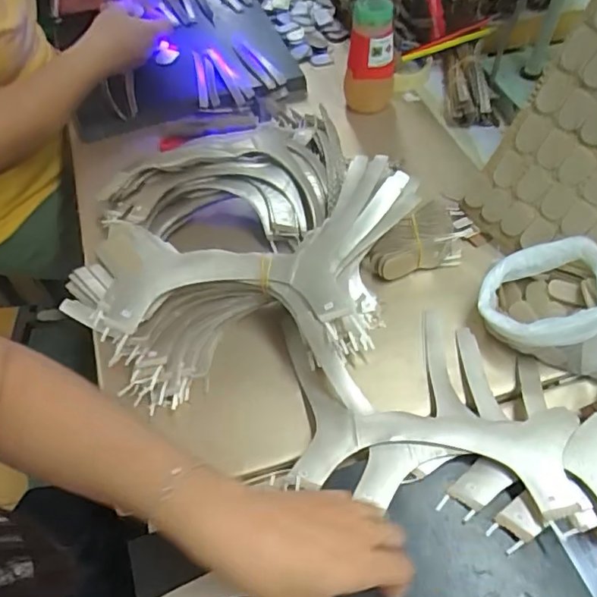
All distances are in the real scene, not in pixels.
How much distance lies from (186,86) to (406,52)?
30.8cm

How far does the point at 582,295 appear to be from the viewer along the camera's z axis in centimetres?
48.8

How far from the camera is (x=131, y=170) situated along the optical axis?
618 millimetres

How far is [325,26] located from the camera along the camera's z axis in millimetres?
844

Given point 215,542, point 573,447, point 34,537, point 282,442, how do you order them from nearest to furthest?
point 34,537 → point 215,542 → point 573,447 → point 282,442

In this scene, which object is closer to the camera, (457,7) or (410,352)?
(410,352)

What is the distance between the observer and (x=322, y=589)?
0.996 feet

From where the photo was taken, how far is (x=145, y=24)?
0.737m

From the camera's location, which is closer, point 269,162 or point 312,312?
point 312,312

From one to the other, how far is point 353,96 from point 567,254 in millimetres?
368

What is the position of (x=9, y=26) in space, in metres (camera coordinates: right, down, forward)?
(-0.351, -0.330, 0.703)

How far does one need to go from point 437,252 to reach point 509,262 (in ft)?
0.228

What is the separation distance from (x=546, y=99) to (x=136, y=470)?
489mm

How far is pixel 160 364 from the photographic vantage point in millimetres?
482

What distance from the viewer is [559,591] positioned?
0.369 meters

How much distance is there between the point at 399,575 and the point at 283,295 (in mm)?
247

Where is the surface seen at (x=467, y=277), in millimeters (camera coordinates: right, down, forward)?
(177, -22, 567)

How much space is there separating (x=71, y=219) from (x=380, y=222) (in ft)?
1.805

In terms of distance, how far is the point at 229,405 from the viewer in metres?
0.491

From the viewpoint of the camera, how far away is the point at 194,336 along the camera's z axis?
1.683 ft

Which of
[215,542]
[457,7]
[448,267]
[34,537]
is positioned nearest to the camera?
[34,537]

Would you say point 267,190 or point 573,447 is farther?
point 267,190

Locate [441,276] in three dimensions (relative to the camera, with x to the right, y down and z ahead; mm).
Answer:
(150, -23, 573)
